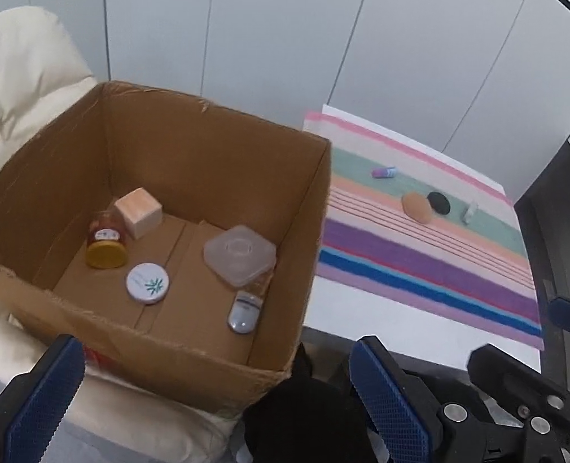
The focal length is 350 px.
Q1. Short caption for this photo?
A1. Small items in a cardboard box beside a striped cloth

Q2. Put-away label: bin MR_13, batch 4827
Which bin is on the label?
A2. MR_13

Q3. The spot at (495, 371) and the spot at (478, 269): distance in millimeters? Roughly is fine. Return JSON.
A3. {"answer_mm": 558}

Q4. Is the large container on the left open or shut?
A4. It is open at the top.

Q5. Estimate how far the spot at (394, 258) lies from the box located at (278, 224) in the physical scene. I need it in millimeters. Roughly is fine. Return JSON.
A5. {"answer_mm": 201}

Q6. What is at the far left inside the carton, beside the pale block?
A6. It is a small amber jar or bottle.

